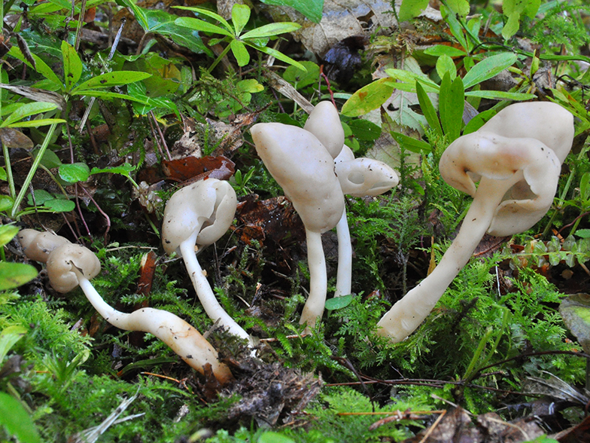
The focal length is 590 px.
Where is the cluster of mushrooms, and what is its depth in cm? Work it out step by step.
Position in the image: (319, 207)
Edges: (59, 290), (567, 151)
Size in pixels = √((567 - 59)² + (290 - 151)²) = 527 px
True size ≈ 13.4 cm
Distance = focal length × true size / size in pixels = 590 × 13.4 / 527 = 15.0 cm
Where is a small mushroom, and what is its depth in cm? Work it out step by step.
Position in the image: (497, 197)
Edges: (393, 340), (553, 105)
Size in pixels = √((553 - 393)² + (340 - 105)²) = 284 px
True size ≈ 6.6 cm
Distance = focal length × true size / size in pixels = 590 × 6.6 / 284 = 13.7 cm
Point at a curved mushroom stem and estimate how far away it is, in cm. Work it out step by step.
Position in the image: (448, 263)
Edges: (390, 338), (515, 174)
Size in pixels = √((515 - 390)² + (338 - 174)²) = 206 px
True size ≈ 5.2 cm
Distance = focal length × true size / size in pixels = 590 × 5.2 / 206 = 14.9 cm
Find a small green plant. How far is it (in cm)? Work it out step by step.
Position in the image: (237, 35)
Edges: (178, 17), (305, 68)
Size in pixels = √((305 - 178)² + (68 - 17)²) = 137 px
True size ≈ 4.5 cm
Distance = focal length × true size / size in pixels = 590 × 4.5 / 137 = 19.4 cm
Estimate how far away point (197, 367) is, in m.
0.145
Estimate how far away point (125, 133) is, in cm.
20.6
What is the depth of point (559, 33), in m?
0.260
